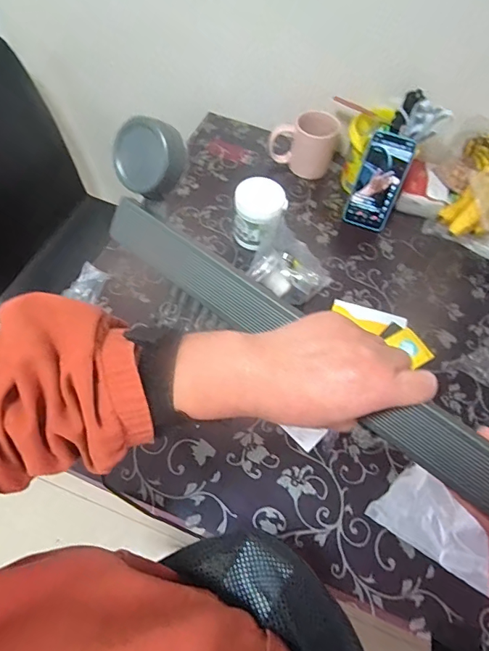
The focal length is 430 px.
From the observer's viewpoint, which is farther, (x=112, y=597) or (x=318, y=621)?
(x=318, y=621)

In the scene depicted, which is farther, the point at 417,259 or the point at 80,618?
the point at 417,259

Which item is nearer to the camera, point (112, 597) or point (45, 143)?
point (112, 597)

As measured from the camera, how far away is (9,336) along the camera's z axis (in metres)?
0.243

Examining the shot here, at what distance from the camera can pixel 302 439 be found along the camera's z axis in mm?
620

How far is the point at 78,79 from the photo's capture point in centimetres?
104.2

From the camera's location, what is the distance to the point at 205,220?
827mm

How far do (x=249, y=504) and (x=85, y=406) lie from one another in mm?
405

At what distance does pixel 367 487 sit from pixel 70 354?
496 millimetres

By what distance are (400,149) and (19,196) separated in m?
0.908

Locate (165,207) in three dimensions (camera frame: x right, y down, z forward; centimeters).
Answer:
(-15.1, -22.4, 82.2)

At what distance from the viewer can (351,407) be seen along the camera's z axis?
0.869 ft

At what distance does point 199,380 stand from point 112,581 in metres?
0.134

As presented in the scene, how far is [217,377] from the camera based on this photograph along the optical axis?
0.256 meters

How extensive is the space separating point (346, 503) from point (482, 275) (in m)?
0.496

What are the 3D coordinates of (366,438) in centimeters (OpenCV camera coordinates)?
(17.6, 16.4, 62.4)

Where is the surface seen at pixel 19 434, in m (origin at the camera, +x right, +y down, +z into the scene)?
(-0.124, 0.060, 0.238)

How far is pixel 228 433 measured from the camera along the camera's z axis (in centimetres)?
62.0

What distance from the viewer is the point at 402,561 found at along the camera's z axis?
1.813 feet

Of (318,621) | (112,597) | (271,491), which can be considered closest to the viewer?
(112,597)

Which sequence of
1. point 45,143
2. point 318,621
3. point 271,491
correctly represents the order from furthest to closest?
point 45,143
point 271,491
point 318,621

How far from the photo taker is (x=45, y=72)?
1018 mm

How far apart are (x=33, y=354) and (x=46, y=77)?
1057mm
